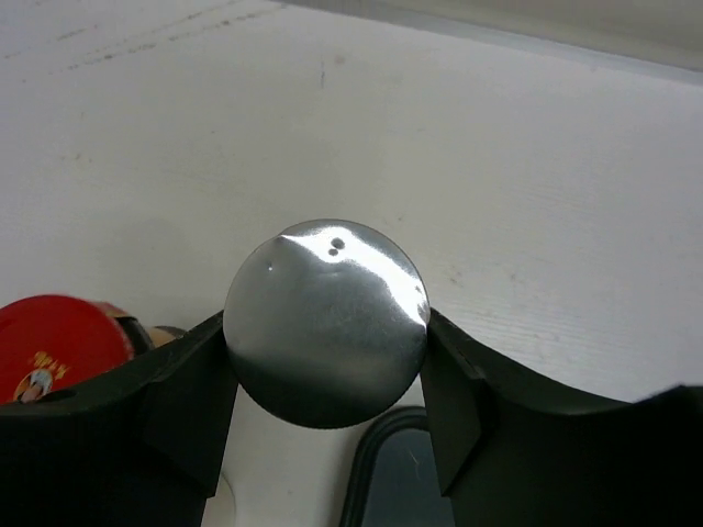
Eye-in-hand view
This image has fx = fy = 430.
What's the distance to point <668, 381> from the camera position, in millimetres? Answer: Roughly 297 millimetres.
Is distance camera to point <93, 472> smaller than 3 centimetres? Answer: No
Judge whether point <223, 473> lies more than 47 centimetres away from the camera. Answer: No
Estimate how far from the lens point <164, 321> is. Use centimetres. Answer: Roughly 29.5 centimetres.
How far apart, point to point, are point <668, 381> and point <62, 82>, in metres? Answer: Straight line: 0.508 metres.
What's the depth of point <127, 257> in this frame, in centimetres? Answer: 30.5 centimetres.
